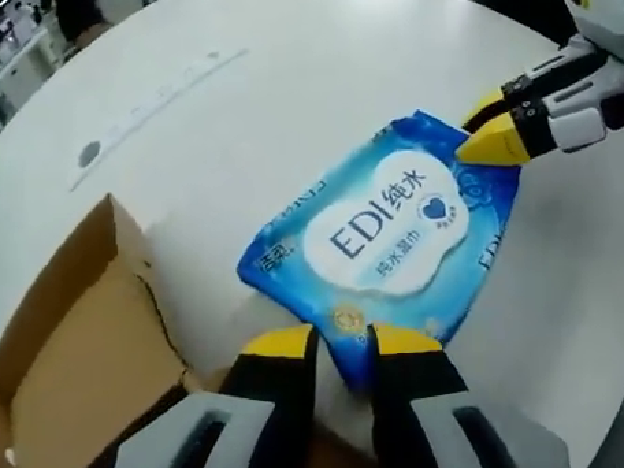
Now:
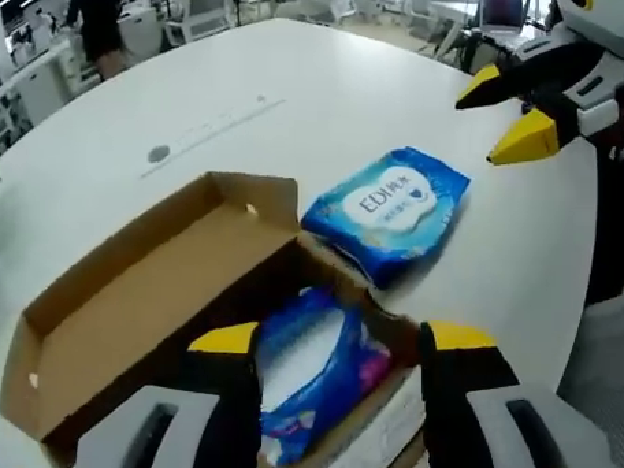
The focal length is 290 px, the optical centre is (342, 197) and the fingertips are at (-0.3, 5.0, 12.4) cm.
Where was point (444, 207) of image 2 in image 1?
[482, 232]
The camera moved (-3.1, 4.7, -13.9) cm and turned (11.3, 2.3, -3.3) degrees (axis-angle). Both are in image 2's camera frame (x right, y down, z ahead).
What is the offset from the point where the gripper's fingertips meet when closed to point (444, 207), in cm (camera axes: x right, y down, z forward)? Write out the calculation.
Same point in image 1: (482, 232)
Lens distortion: noticeable, but triangulation still works here
Corrected for the turn = (482, 232) rotated by (-11.3, -2.3, 3.3) degrees = (470, 299)
Shift in y = 299 - 207 = 92 px
Pixels from centre = 299 - 197 = 102 px
Depth = (focal length * move down - pixels from centre * move ahead) / shift = (290 * 4.7 - 102 * (-13.9)) / 92 = (1363 - (-1417.8)) / 92 = 2780.8 / 92 = 30.2 cm
Right of the camera ≈ 11.1 cm
Down from the camera ≈ 1.0 cm
Offset = (right, down, depth) - fingertips = (11.1, 1.0, 30.2) - (-0.3, 5.0, 12.4) = (11.4, -4.0, 17.8) cm
Between the fingers? no
